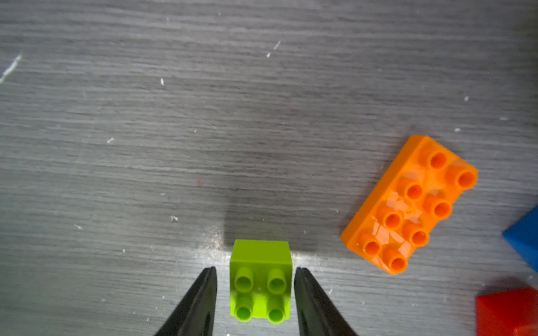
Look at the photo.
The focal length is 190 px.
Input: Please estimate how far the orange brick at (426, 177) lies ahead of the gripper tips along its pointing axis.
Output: About 17 millimetres.
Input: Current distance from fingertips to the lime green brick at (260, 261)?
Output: About 10 millimetres.
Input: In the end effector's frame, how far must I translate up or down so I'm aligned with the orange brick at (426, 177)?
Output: Up by 44 millimetres.
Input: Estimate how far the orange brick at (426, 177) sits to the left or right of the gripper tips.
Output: Right by 78 millimetres.
